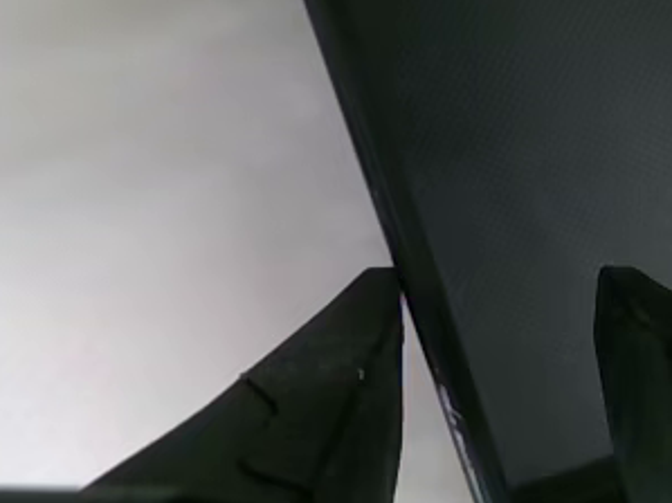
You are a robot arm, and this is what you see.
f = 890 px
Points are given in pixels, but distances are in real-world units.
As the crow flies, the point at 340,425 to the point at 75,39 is 10.9cm.
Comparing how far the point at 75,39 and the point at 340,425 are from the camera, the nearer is the point at 340,425.
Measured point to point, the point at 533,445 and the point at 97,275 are 9.5cm apart.
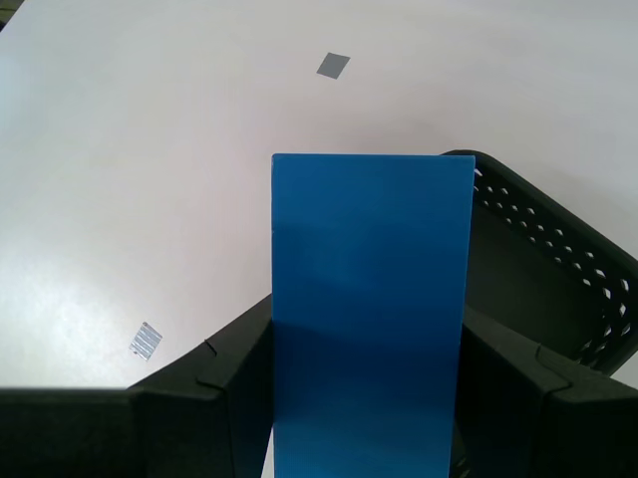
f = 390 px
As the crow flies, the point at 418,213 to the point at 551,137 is 25.2cm.
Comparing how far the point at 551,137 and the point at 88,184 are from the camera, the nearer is the point at 551,137.
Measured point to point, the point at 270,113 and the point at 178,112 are 10.9cm apart.
